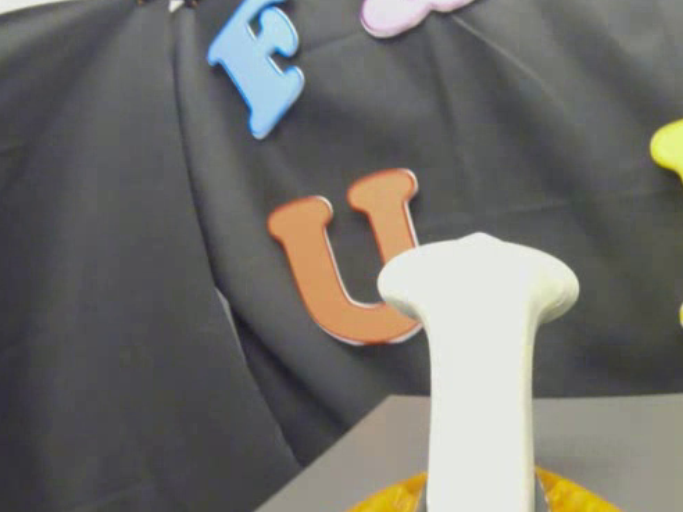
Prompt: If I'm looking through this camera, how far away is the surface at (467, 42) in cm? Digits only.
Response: 51.5

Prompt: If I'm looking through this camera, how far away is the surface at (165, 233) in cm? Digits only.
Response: 79.0

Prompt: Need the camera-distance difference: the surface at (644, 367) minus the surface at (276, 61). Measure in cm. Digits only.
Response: -22.3

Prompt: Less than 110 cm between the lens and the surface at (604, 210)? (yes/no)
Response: yes

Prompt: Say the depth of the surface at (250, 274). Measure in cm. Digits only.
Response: 79.0

